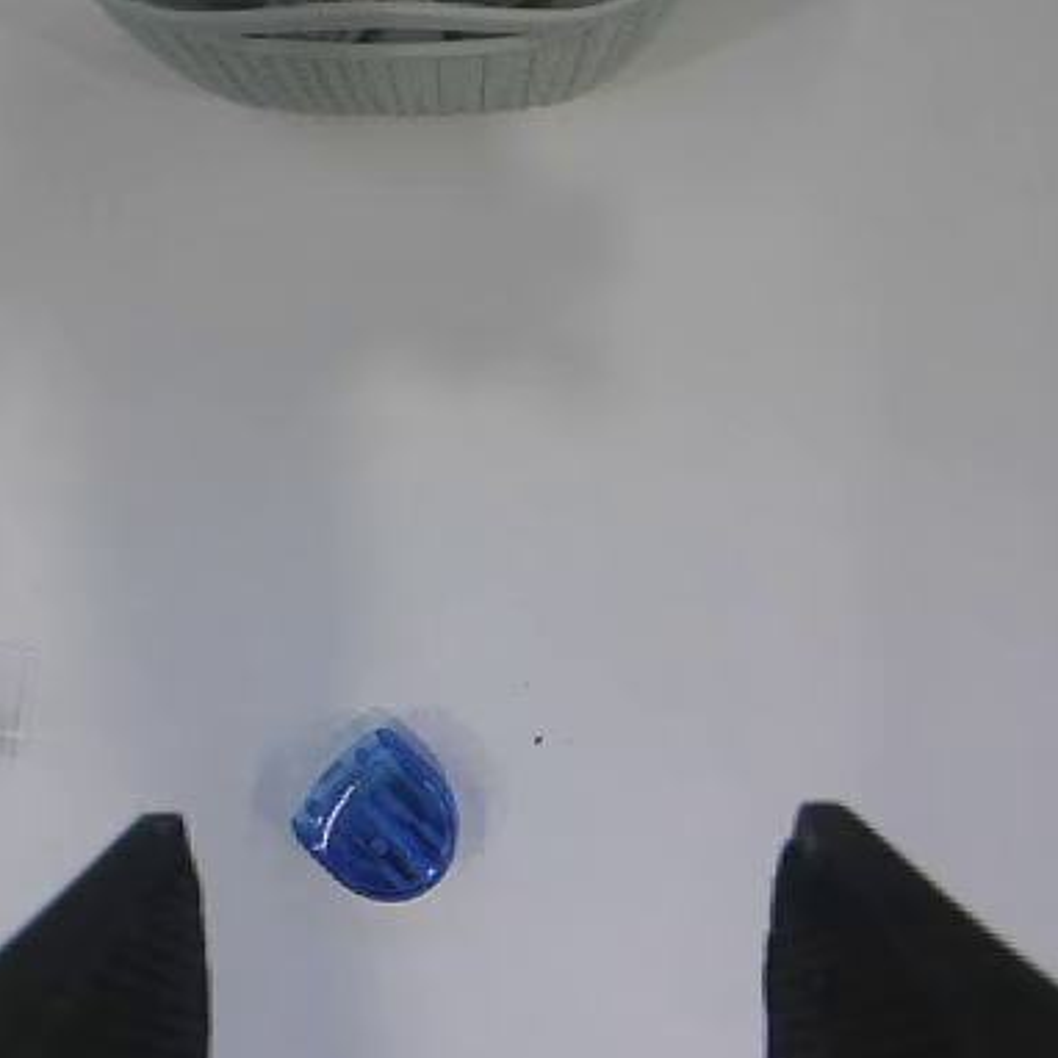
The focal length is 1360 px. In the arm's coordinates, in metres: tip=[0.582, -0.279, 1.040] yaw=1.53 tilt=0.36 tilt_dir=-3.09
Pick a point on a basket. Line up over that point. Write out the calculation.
Basket: pixel (505, 59)
Spot straight below the gripper: (490, 598)
Offset right in the image ≈ 0.003 m
Offset up in the image ≈ 0.124 m
Image right, in the arm's axes = (cos(yaw), sin(yaw)) = (cos(1.53), sin(1.53)) = (0.041, 0.999)
Image up, in the arm's axes = (-sin(yaw), cos(yaw)) = (-0.999, 0.041)
Move = offset right * image right + offset up * image up = 0.003 * (0.041, 0.999) + 0.124 * (-0.999, 0.041) = (-0.124, 0.008) m
Target = tip + move = (0.582, -0.279) + (-0.124, 0.008) = (0.458, -0.271) m
Length of the move = sqrt((-0.124)^2 + 0.008^2) = 0.124 m
Lined up before moving (within 0.02 m)? 0.124 >= 0.02, so no
